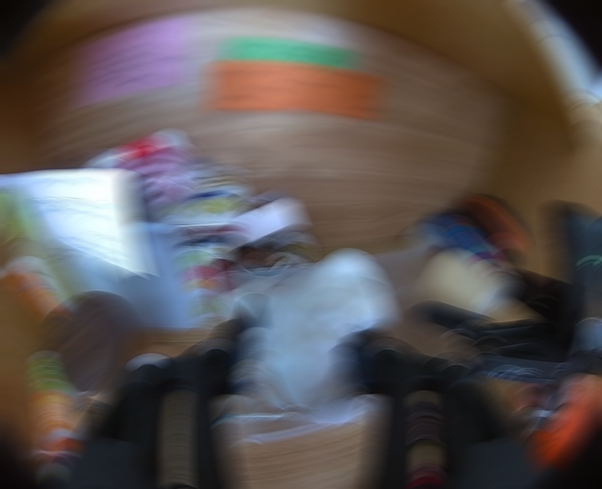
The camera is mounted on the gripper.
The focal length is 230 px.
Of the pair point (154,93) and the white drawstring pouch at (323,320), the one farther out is point (154,93).
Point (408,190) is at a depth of 14.4 inches.
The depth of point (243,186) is 11.5 inches.
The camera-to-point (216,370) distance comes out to 2.7 inches.
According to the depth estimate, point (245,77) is 8.0 inches from the camera.
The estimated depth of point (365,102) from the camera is 9.9 inches.
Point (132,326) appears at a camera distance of 5.3 inches.
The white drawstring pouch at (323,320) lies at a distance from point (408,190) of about 14.1 inches.
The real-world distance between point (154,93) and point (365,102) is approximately 10.2 inches.
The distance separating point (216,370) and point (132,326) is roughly 4.8 inches.
